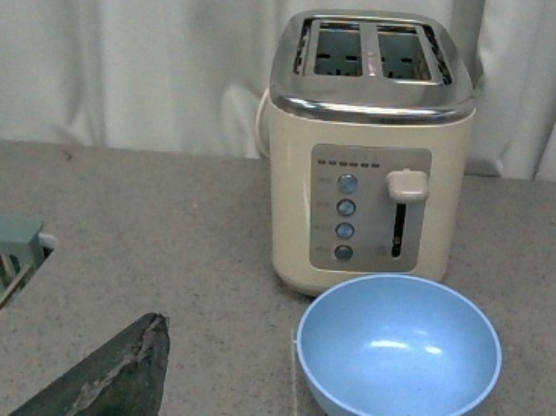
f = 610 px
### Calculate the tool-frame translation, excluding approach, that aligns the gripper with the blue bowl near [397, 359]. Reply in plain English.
The gripper should go 2.1 cm right and 24.7 cm down.

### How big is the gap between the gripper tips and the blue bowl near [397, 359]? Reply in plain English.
The gap is 36.2 cm.

